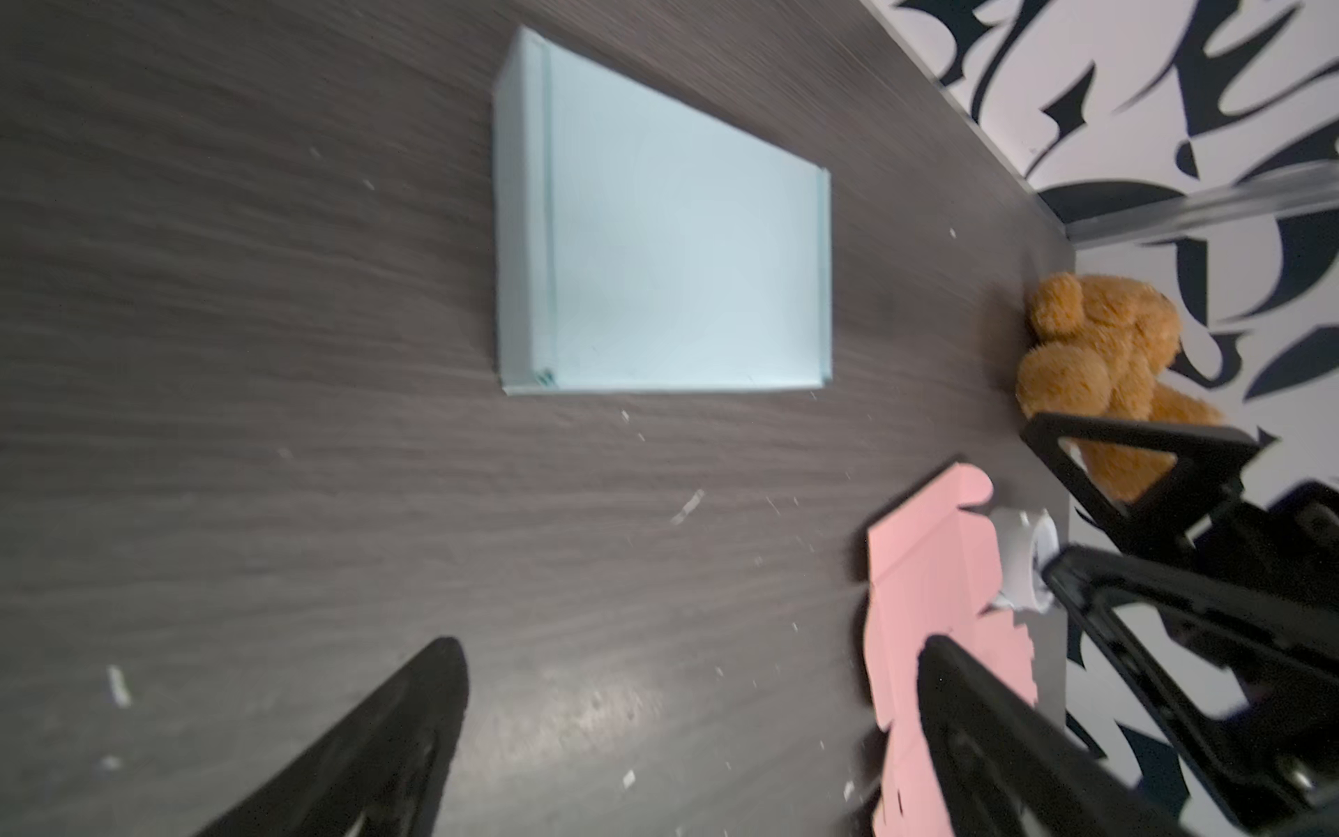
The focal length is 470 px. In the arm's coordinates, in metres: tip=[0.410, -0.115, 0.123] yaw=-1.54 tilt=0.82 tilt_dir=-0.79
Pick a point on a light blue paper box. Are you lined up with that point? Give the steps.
Light blue paper box: at (667, 224)
Going straight down, the gripper lands at: (506, 556)
Offset right in the image ≈ 0.043 m
Offset up in the image ≈ 0.117 m
Image right, in the arm's axes = (cos(yaw), sin(yaw)) = (cos(-1.54), sin(-1.54)) = (0.031, -1.000)
Image up, in the arm's axes = (-sin(yaw), cos(yaw)) = (1.000, 0.031)
Move = offset right · image right + offset up · image up = 0.043 · (0.031, -1.000) + 0.117 · (1.000, 0.031) = (0.118, -0.039) m
Target = tip + move = (0.410, -0.115) + (0.118, -0.039) = (0.528, -0.154) m
Distance to move = √(0.118² + (-0.039)²) = 0.124 m
Lined up (within 0.02 m)? 0.124 ≥ 0.02, so no
